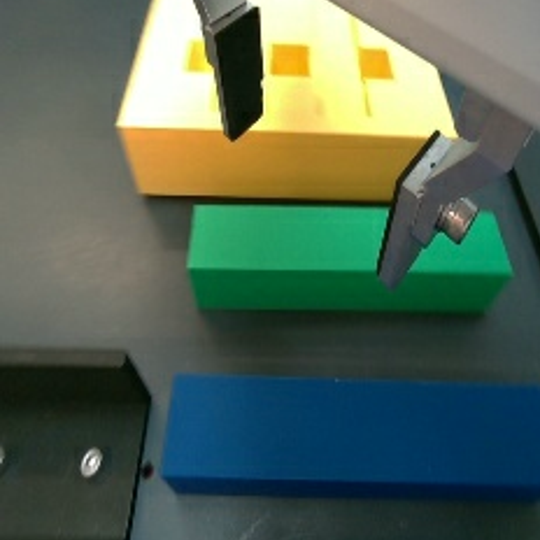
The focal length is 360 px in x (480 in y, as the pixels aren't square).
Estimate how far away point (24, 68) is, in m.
0.34
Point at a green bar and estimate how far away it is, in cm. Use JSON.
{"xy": [240, 257], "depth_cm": 21.8}
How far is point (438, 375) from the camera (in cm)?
23.0
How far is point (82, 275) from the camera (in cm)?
24.7
